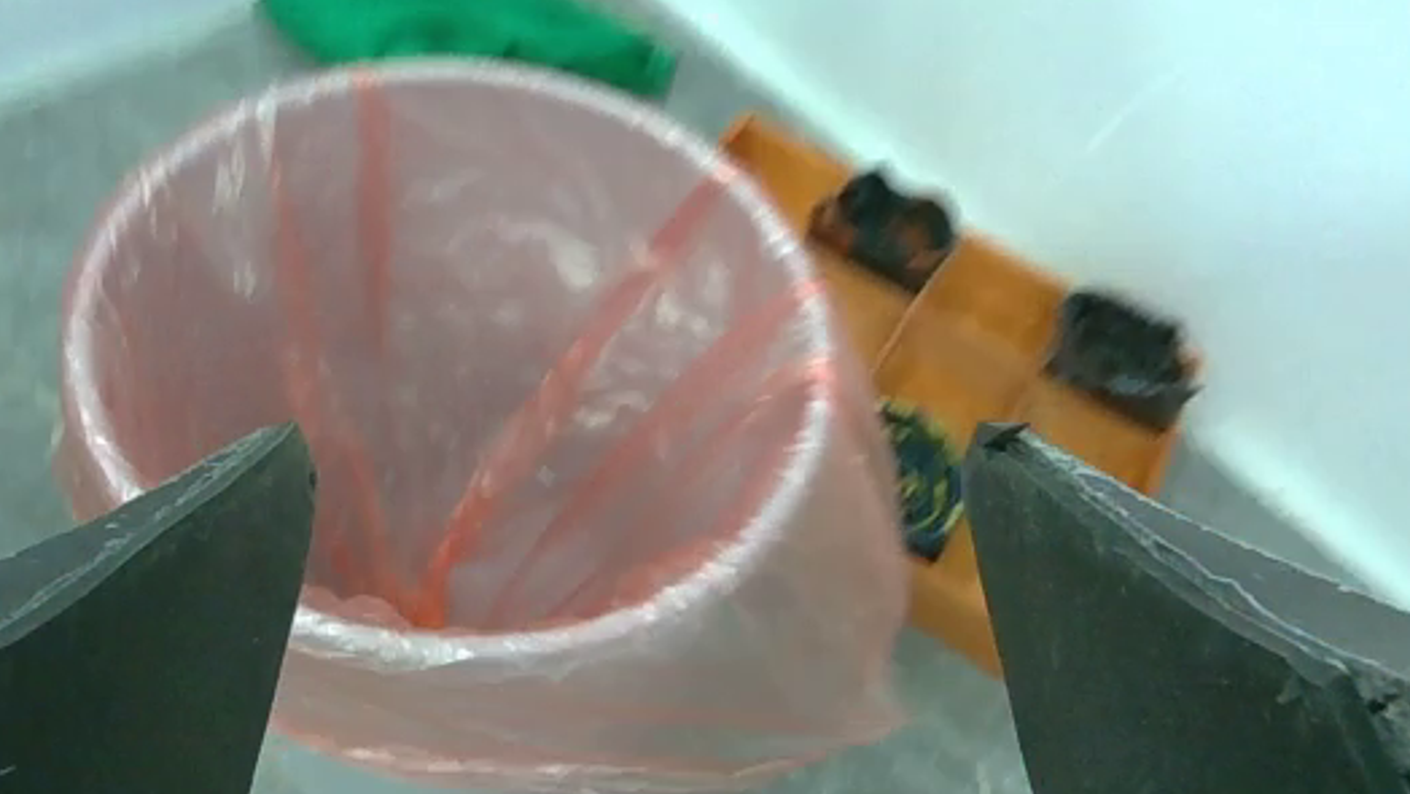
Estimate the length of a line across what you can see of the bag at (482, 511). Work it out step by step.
Real size ≈ 26.7 cm
Edges: (406, 63), (531, 793)
Size in pixels = √((531 − 406)² + (793 − 63)²) = 741 px
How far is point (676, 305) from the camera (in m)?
0.467
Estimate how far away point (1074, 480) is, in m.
0.118
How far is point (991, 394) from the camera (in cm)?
73.3
